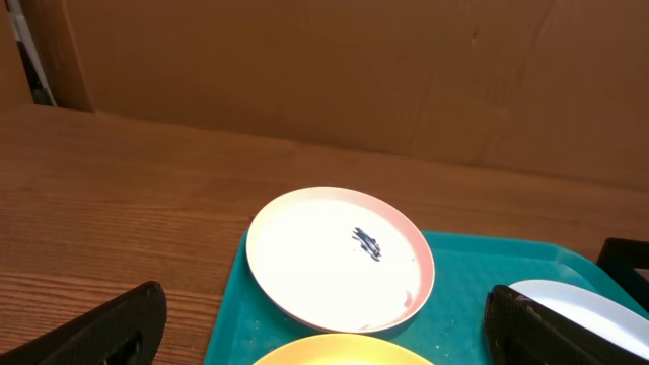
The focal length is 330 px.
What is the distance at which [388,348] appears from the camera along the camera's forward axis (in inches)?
9.67

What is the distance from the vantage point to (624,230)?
50.5 cm

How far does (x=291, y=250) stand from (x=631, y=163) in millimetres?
695

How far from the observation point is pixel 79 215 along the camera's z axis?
35.3cm

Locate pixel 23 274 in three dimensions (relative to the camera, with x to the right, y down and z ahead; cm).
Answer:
(-26.1, 7.8, 28.2)

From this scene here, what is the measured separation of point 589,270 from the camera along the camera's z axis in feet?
1.239

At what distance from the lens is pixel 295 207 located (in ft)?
1.220

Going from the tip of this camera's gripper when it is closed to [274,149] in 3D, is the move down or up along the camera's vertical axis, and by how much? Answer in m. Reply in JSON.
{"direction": "up", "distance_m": 0.092}

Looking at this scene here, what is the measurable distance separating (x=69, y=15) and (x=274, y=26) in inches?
13.94

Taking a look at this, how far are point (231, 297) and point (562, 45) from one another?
1.973 feet

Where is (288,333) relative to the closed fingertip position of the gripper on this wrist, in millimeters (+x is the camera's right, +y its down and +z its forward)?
(-30, 88, 172)

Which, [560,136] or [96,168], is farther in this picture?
[560,136]

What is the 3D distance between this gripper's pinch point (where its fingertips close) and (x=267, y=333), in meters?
0.196

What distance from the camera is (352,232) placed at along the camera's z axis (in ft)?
1.202

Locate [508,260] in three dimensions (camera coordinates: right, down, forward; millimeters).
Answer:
(219, 92, 392)

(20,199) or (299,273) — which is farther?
(20,199)

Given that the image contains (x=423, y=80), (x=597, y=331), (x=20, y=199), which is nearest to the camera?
(x=597, y=331)

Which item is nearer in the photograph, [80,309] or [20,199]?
[80,309]

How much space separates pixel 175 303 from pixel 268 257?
0.288 ft

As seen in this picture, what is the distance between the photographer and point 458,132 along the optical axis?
597 mm

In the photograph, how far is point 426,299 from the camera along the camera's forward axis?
0.953 feet

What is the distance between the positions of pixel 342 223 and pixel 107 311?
31.0 cm

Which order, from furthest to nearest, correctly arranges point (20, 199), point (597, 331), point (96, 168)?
point (96, 168) > point (20, 199) > point (597, 331)

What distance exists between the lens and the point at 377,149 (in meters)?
0.620

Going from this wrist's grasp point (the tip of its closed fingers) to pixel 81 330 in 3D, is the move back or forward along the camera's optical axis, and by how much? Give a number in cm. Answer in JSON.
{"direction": "back", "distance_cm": 3.1}

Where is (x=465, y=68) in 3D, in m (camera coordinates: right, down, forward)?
(0.229, -0.189, 0.536)

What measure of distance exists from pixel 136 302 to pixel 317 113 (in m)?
0.532
